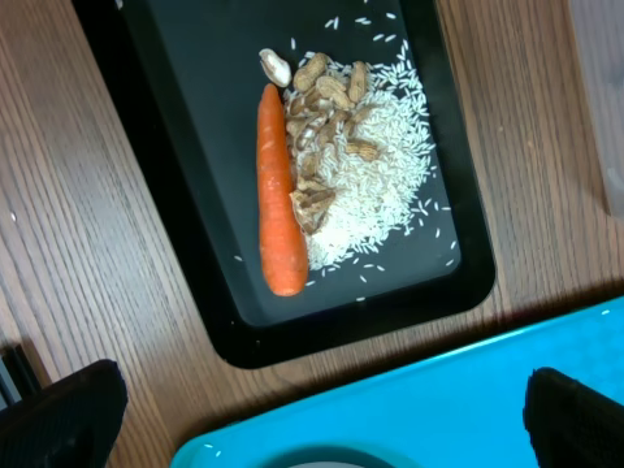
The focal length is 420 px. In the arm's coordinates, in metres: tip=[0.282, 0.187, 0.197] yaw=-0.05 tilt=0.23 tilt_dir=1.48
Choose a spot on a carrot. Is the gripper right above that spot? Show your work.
Carrot: pixel (282, 246)
Going straight down, the gripper lands at: (323, 225)
Error right in the picture ~ -0.025 m
Error up in the picture ~ -0.013 m
Picture right, in the arm's axes = (cos(yaw), sin(yaw)) = (cos(-0.05), sin(-0.05)) = (0.999, -0.050)
Picture up, in the arm's axes = (-sin(yaw), cos(yaw)) = (0.050, 0.999)
Move = error right * picture right + error up * picture up = -0.025 * (0.999, -0.050) + (-0.013) * (0.050, 0.999) = (-0.026, -0.012) m
New position = tip + move = (0.282, 0.187) + (-0.026, -0.012) = (0.256, 0.175) m
Length of the move = sqrt((-0.026)**2 + (-0.012)**2) = 0.029 m
Lined up (within 0.02 m)? 0.029 >= 0.02, so no
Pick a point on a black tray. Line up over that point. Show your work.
Black tray: pixel (176, 47)
Going straight down, the gripper lands at: (323, 225)
Error right in the picture ~ -0.095 m
Error up in the picture ~ 0.109 m
Picture right, in the arm's axes = (cos(yaw), sin(yaw)) = (cos(-0.05), sin(-0.05)) = (0.999, -0.050)
Picture up, in the arm's axes = (-sin(yaw), cos(yaw)) = (0.050, 0.999)
Move = error right * picture right + error up * picture up = -0.095 * (0.999, -0.050) + 0.109 * (0.050, 0.999) = (-0.089, 0.114) m
New position = tip + move = (0.282, 0.187) + (-0.089, 0.114) = (0.193, 0.301) m
Length of the move = sqrt((-0.089)**2 + 0.114**2) = 0.145 m
Lined up before the move (within 0.02 m)? 0.145 >= 0.02, so no
